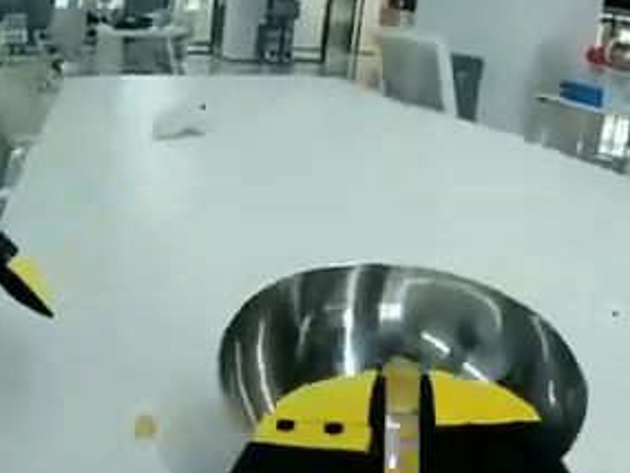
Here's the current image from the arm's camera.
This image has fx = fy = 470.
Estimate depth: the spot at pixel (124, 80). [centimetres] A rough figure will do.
151 centimetres
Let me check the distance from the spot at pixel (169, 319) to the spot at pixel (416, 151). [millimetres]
718 millimetres
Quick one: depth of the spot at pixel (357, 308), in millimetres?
313 millimetres
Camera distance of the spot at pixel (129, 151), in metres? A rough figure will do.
0.81 metres
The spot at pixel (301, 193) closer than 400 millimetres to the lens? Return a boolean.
false
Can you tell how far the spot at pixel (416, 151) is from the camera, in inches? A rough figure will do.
38 inches
